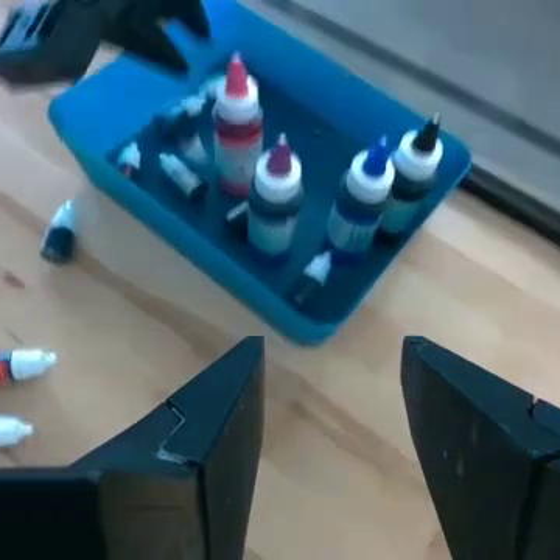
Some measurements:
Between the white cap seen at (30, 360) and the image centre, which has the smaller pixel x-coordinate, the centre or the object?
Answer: The object.
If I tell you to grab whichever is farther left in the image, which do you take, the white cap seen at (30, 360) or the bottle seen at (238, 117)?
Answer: The white cap.
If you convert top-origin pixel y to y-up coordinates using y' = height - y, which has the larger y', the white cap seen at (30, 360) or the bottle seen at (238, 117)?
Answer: The bottle.
